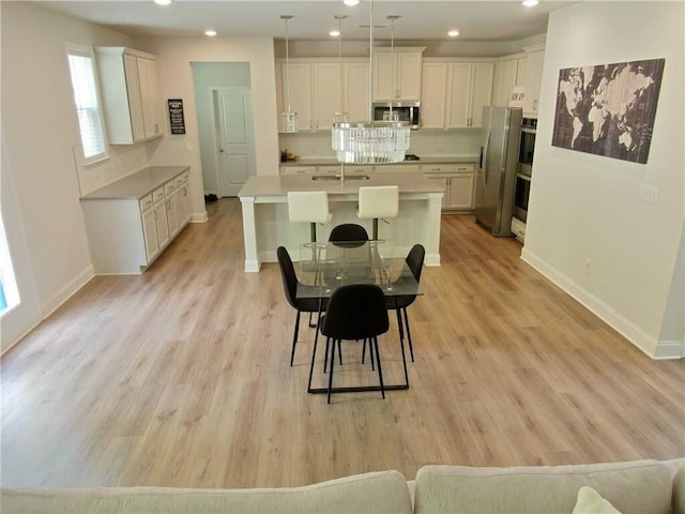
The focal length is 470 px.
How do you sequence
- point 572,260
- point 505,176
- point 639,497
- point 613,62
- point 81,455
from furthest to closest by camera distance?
point 505,176 > point 572,260 > point 613,62 > point 81,455 > point 639,497

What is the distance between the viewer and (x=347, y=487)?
4.35 feet

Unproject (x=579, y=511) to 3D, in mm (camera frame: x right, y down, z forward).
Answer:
(650, 697, 1278)

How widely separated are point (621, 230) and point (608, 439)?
1.88 m

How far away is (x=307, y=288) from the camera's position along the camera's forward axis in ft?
9.87

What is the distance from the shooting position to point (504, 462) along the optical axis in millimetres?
2467

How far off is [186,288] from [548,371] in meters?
3.43

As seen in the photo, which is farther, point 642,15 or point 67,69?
point 67,69

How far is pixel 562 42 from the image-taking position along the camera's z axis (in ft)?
15.1

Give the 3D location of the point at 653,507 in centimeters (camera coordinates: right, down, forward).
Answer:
(91, 73, 136)

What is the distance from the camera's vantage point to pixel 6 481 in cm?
235

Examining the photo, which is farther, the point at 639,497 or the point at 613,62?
the point at 613,62

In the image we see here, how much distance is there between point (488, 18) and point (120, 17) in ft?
13.0

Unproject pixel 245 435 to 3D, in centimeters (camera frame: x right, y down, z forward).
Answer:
(-56, 102, 268)

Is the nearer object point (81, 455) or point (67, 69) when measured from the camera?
point (81, 455)

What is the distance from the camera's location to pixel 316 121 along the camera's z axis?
735 cm

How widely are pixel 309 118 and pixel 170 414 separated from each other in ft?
18.0

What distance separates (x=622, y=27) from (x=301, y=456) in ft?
13.1

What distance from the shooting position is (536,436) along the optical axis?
2646 millimetres

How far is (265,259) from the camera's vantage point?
5.53 meters

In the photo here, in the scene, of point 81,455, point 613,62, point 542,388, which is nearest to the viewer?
point 81,455

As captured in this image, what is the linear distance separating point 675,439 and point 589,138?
2.59m

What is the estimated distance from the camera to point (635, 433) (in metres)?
2.67
